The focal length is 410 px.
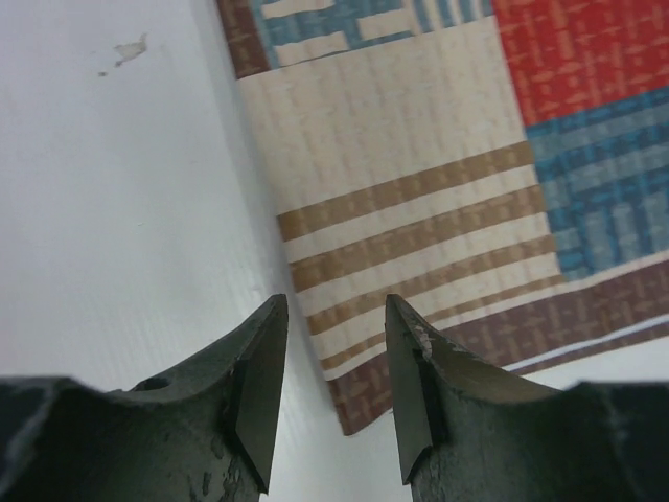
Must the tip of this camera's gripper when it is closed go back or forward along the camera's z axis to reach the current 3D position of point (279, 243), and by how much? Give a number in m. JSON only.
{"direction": "forward", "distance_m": 0.052}

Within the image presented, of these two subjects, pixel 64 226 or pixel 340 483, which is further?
pixel 340 483

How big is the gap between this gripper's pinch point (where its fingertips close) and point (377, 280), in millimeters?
57

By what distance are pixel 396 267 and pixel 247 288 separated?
0.245 ft

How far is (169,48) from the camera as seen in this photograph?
0.189 m

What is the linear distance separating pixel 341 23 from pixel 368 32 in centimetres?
1.3

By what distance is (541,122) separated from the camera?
198mm

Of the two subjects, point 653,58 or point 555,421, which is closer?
point 555,421

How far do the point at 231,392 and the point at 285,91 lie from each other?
153 millimetres

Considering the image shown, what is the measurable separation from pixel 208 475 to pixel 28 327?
0.190 m

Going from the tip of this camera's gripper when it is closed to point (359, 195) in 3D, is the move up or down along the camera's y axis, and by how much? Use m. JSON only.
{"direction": "up", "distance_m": 0.046}

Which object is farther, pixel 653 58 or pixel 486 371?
pixel 653 58

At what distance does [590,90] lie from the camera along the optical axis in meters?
0.198

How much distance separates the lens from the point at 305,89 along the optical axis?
0.191 m

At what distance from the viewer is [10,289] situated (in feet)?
0.644

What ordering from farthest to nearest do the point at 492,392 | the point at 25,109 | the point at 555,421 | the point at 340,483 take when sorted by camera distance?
the point at 340,483 > the point at 25,109 > the point at 492,392 > the point at 555,421

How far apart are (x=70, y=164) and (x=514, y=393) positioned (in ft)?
0.693

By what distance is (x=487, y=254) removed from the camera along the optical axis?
0.668ft

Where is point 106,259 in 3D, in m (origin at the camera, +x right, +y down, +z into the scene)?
(-0.114, 0.005, 0.197)

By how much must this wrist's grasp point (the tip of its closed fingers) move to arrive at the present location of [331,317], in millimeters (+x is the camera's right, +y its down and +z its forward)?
(-2, 14, 52)

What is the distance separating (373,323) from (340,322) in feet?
0.056

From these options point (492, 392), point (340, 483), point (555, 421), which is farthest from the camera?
point (340, 483)

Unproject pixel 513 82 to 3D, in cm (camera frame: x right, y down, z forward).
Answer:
(8.4, -8.1, 19.6)

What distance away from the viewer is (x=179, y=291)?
20.1cm

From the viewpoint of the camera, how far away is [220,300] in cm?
20.2

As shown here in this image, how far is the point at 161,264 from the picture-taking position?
0.199 m

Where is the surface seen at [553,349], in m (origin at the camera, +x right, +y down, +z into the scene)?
(0.110, 0.052, 0.210)
